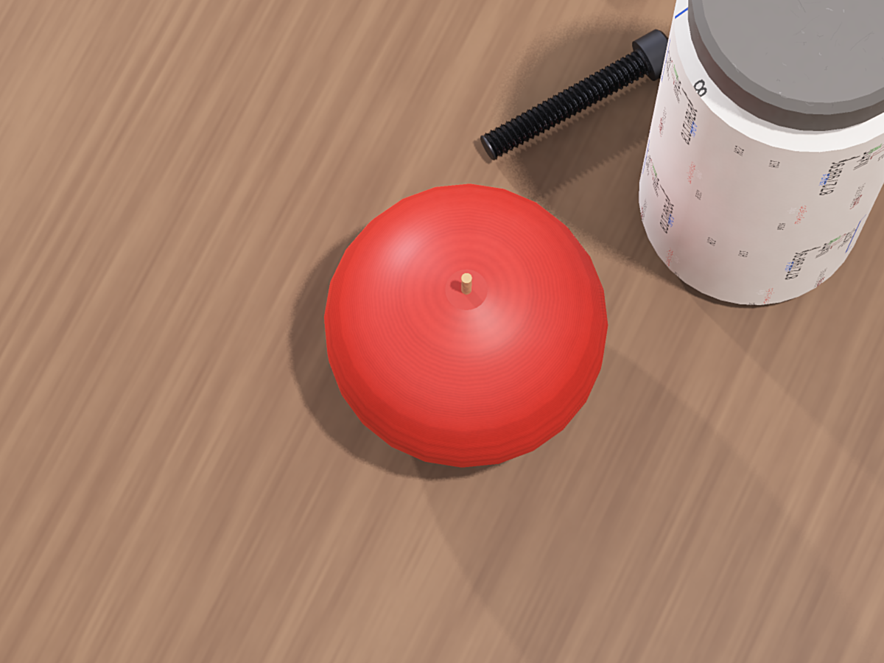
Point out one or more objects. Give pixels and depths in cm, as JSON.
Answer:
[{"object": "bolt", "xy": [580, 95], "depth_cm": 76.2}]

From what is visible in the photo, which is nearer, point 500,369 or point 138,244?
point 500,369

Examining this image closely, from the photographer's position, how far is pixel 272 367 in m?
0.751

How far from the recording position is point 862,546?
73.8cm

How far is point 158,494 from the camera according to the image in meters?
0.742

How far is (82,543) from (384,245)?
0.390 ft

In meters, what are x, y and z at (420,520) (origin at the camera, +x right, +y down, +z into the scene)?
(-0.006, 0.050, 0.740)

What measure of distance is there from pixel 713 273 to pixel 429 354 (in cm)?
8.9

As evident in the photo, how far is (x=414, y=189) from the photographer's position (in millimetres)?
764

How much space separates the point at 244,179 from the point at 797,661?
0.198 metres

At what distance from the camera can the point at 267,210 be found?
76.3 cm

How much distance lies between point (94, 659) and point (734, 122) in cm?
22.9

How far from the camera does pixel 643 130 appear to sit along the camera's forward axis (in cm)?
76.9

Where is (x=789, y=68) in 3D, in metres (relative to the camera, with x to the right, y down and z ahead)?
(0.076, -0.057, 0.611)

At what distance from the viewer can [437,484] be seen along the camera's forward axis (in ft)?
2.437

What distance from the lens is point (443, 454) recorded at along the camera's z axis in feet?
2.313

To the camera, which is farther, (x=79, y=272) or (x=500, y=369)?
(x=79, y=272)
